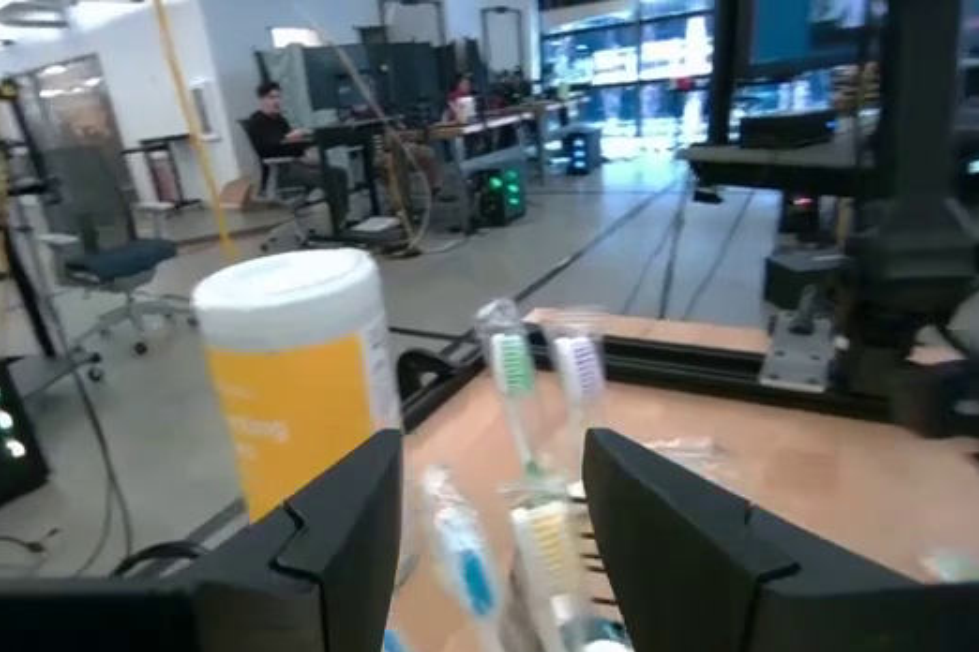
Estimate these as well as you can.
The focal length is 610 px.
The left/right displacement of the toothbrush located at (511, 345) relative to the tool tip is 1.0in to the right.
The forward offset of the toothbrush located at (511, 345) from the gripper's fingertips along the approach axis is 6.7in.
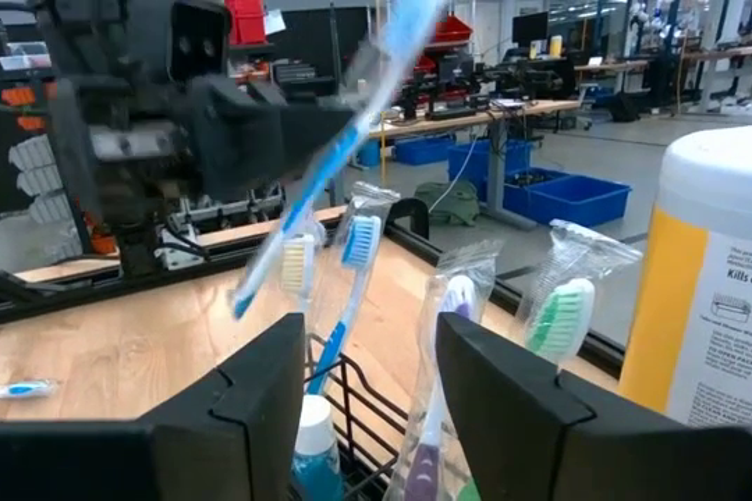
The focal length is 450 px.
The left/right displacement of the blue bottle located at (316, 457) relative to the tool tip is 0.6in to the left.
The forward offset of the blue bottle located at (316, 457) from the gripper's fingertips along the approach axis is 3.1in.
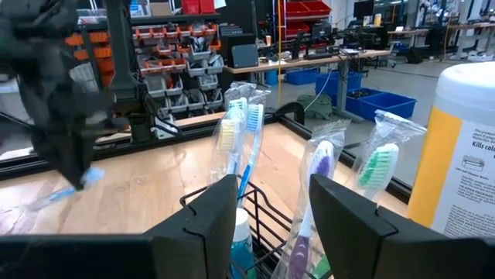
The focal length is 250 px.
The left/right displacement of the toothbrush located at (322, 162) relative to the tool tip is 1.1in to the right.
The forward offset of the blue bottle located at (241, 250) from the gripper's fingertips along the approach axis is 3.3in.
